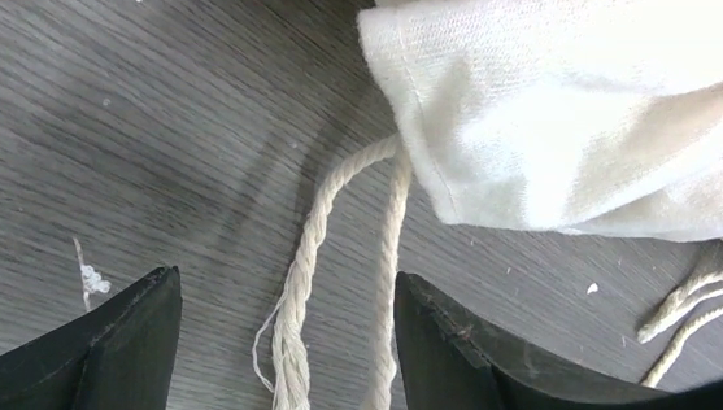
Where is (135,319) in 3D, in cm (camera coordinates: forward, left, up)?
(10.2, 4.3, -2.2)

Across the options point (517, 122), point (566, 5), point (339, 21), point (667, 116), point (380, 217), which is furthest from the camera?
point (380, 217)

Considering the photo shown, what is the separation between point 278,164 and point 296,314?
55mm

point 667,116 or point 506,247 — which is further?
point 506,247

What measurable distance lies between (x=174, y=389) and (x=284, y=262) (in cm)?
5.8

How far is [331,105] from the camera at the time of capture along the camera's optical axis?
7.83 inches

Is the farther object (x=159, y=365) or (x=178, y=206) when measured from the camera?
(x=178, y=206)

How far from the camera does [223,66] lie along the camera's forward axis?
0.560 feet

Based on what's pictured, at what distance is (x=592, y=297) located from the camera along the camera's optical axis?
0.34m

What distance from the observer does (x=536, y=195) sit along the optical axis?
14.4cm

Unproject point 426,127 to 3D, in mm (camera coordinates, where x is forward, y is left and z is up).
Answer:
(116, -13, 16)

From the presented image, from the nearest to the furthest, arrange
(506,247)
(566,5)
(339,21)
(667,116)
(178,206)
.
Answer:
(566,5) < (667,116) < (178,206) < (339,21) < (506,247)

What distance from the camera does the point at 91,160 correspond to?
152 millimetres

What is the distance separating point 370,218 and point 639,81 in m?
0.13

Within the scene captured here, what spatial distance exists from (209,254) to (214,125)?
4.3 cm

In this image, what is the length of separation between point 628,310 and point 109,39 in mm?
347

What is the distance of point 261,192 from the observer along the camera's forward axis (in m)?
0.19

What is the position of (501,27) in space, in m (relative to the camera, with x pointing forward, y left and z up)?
(0.093, -0.022, 0.028)

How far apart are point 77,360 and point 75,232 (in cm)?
8.3

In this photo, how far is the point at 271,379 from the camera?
209 millimetres

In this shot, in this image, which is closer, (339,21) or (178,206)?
(178,206)

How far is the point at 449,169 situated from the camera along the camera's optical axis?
0.426ft

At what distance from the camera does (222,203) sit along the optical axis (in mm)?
180
